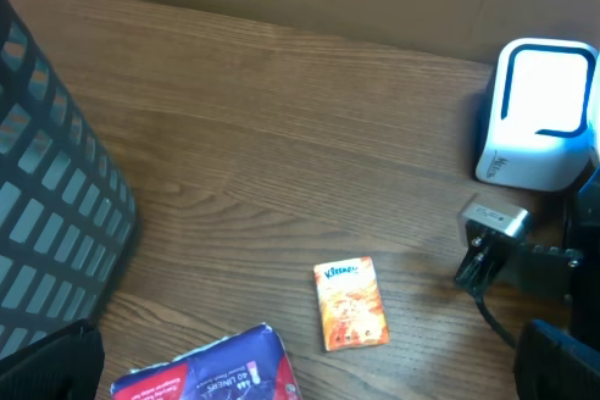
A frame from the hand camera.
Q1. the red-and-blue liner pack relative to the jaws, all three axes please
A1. left: 5 cm, down: 18 cm, forward: 13 cm

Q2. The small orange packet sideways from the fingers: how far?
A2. right: 4 cm

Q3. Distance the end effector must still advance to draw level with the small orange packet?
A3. around 20 cm

